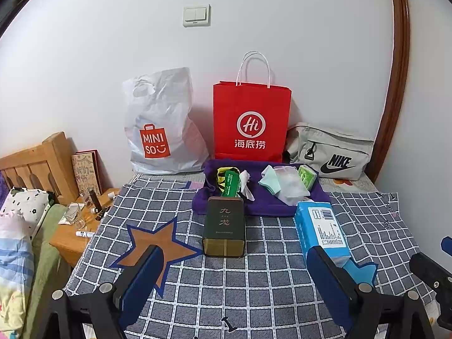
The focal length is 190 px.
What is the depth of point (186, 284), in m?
0.321
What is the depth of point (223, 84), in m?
0.546
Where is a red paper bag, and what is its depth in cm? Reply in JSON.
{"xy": [251, 124], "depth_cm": 55.1}
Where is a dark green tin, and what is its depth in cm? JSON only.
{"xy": [225, 226], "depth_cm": 36.2}
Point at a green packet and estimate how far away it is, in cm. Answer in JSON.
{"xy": [231, 182], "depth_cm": 51.7}
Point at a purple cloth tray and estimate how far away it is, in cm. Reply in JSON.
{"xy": [260, 207], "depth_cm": 45.5}
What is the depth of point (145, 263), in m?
0.086
